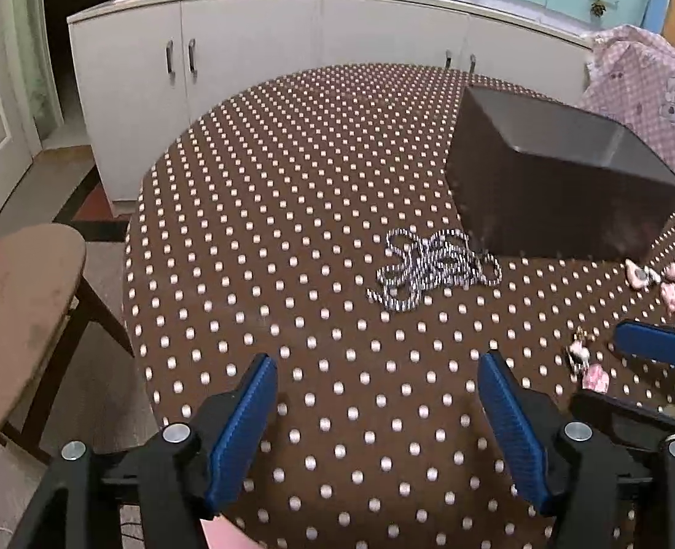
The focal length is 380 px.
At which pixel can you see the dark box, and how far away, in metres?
(560,189), 0.165 metres

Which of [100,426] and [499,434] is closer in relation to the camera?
[499,434]

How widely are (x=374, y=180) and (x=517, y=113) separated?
0.101m

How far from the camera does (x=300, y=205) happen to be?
219 mm

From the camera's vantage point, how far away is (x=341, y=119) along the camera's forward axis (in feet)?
1.000

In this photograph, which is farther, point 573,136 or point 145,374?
point 573,136

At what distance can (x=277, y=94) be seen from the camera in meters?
0.338

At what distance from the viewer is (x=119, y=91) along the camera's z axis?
899mm

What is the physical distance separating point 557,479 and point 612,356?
134 millimetres

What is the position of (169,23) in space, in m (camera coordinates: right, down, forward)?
(-0.464, -0.649, 0.770)

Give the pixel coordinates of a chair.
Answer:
[1, 324]

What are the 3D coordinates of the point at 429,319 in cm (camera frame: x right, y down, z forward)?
(4.1, 2.0, 16.8)

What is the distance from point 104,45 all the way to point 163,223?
1.025 m

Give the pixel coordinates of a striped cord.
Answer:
(431, 266)

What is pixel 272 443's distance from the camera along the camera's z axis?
12.6 centimetres

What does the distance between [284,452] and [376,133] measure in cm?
24.7

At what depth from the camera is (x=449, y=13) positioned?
2.493 feet

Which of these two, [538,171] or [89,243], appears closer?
[538,171]

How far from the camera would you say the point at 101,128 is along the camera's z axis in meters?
0.986

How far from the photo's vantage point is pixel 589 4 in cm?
73.1
